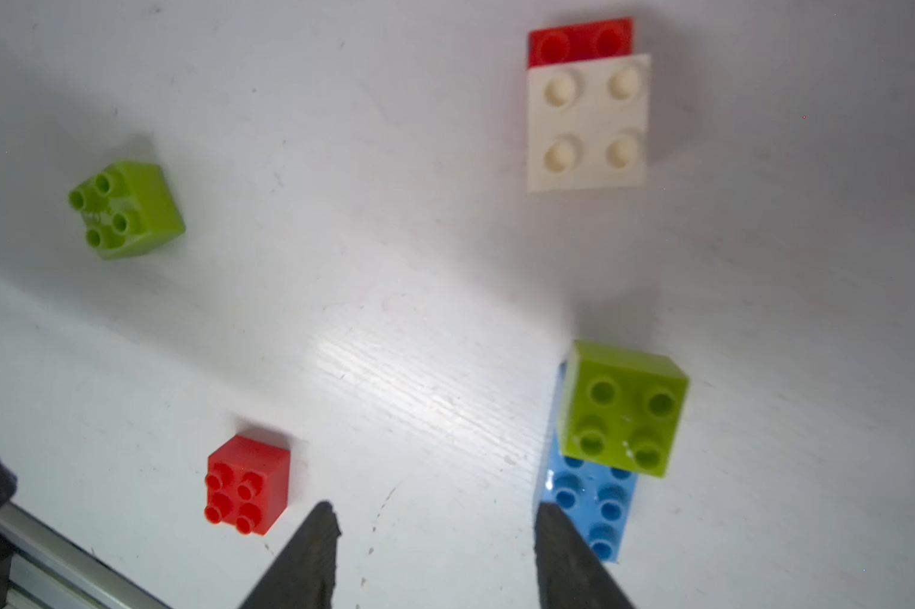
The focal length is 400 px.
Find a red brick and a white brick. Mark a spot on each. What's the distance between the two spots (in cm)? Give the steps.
Red brick: at (579, 42), depth: about 12.1 cm
White brick: at (585, 122), depth: about 10.9 cm
Offset in the image plane: about 2.8 cm
Depth offset = 12.1 - 10.9 = 1.2 cm
Straight-line distance = sqrt(offset in the image plane^2 + depth offset^2) = sqrt(2.8^2 + 1.2^2) = 3.0 cm
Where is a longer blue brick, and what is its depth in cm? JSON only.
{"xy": [591, 500], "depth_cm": 15.0}
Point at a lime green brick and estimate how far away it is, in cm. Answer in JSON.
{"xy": [622, 407], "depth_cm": 12.3}
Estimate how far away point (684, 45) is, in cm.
13.3
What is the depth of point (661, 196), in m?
0.143
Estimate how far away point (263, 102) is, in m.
0.165
